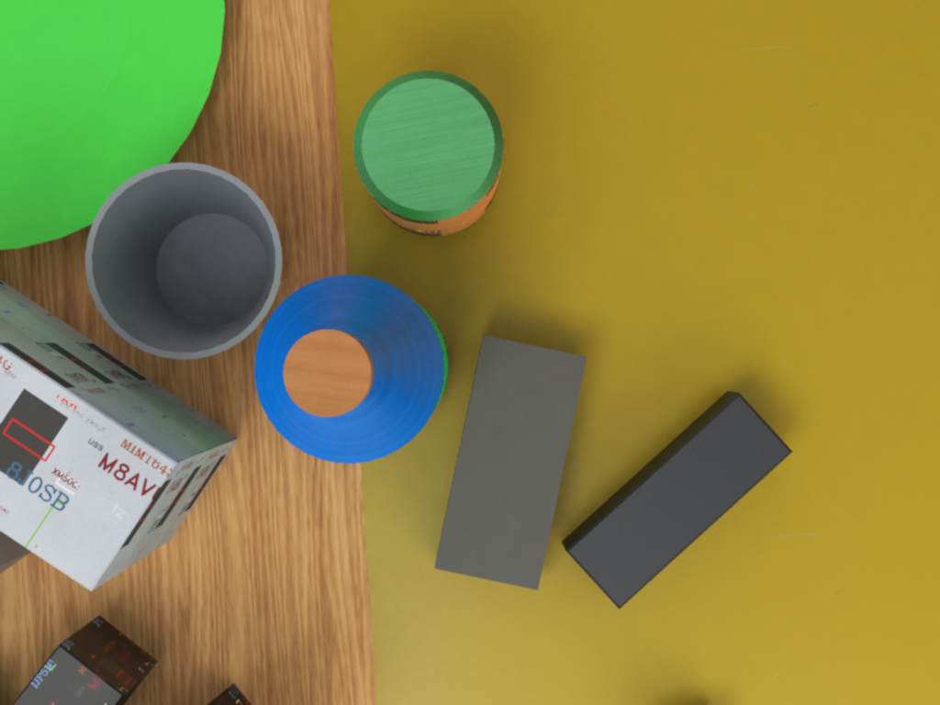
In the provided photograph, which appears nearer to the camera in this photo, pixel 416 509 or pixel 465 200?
pixel 465 200

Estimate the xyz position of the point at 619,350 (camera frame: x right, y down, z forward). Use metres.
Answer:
(0.075, -0.001, 0.941)

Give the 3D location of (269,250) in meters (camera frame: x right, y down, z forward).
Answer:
(-0.096, -0.049, 0.896)

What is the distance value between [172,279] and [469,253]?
149mm

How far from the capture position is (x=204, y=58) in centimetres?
91.8

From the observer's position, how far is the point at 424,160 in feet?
2.69

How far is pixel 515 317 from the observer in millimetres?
941

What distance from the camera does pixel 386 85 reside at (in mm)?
822

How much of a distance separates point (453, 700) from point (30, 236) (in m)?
0.31

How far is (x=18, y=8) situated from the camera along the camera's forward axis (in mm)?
936

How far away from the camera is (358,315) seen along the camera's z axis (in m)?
0.72

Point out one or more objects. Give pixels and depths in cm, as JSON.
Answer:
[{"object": "bottle", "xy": [350, 368], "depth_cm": 63.9}]

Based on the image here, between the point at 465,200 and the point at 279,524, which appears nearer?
the point at 465,200

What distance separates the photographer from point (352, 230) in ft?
3.09

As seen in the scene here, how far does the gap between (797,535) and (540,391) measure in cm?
15.5

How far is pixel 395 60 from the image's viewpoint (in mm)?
941

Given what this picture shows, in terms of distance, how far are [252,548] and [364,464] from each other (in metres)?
0.07
